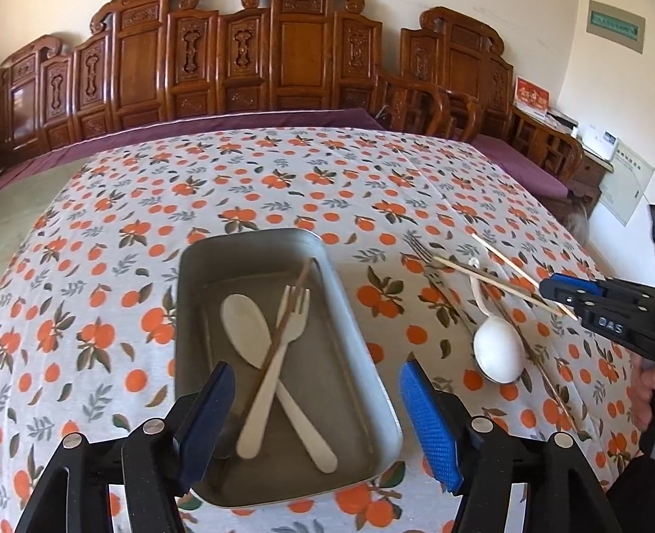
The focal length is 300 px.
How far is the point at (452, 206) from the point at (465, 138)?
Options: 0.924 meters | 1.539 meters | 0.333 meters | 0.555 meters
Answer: 0.555 meters
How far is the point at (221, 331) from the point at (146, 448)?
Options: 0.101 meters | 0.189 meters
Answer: 0.189 meters
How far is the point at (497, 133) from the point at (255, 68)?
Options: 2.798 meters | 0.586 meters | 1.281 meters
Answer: 1.281 meters
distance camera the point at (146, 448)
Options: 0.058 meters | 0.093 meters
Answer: 0.058 meters
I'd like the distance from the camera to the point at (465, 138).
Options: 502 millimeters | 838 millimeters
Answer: 838 millimeters
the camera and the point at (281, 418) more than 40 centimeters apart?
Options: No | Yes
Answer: No
